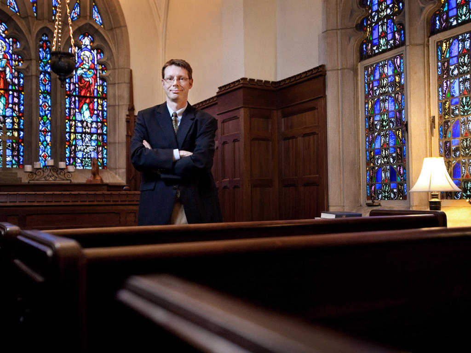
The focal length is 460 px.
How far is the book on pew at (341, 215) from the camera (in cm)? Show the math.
Opposite edges: (320, 215), (362, 215)
Actual size ≈ 29.3 cm
Apparent size = 362 - 320 = 42 px
Distance from the camera = focal length * actual size / apparent size = 460 * 29.3 / 42 = 320.9 cm
